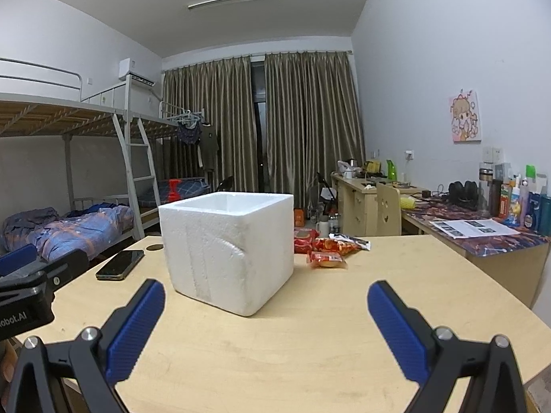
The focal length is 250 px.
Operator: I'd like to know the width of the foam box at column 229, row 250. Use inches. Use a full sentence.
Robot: The width of the foam box at column 229, row 250 is 9 in.
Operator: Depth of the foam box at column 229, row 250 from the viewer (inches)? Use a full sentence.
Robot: The camera sees the foam box at column 229, row 250 at a depth of 13 in.
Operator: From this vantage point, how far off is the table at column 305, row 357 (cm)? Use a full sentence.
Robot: The estimated depth of the table at column 305, row 357 from the camera is 25 cm.
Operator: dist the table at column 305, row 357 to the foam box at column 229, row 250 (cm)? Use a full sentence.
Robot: The foam box at column 229, row 250 lies at a distance from the table at column 305, row 357 of about 17 cm.
